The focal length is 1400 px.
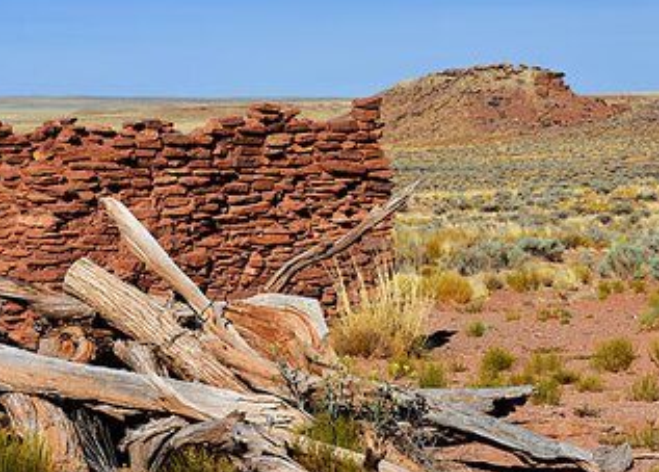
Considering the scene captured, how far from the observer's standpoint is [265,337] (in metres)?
9.53

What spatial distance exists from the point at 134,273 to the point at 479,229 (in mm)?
16254

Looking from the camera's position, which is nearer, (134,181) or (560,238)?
(134,181)

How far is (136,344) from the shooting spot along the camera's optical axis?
897cm

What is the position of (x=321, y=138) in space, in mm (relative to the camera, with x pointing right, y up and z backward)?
(-83, 1002, -14404)

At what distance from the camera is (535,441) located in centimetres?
848

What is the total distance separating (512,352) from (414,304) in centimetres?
106

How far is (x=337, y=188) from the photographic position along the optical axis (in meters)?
14.4

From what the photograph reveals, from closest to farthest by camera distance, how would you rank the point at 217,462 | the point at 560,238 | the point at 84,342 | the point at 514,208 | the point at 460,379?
1. the point at 217,462
2. the point at 84,342
3. the point at 460,379
4. the point at 560,238
5. the point at 514,208

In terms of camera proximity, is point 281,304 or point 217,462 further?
point 281,304

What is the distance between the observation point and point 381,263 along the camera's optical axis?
14.6 m

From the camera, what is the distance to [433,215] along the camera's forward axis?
35.3 meters

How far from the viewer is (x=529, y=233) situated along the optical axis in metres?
26.6

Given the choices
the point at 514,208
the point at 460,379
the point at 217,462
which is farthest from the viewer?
the point at 514,208

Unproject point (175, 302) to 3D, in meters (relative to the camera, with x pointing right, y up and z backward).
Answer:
(-1.01, -0.44, -9.36)

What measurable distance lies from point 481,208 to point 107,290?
93.1ft

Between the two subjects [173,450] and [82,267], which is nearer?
[173,450]

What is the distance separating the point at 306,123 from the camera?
47.7 ft

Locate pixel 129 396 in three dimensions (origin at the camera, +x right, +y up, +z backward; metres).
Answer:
(-1.14, -0.92, -8.17)

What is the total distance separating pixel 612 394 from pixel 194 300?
152 inches

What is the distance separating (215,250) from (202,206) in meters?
0.45

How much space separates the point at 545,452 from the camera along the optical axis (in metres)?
8.44

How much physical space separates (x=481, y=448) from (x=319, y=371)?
3.95 feet
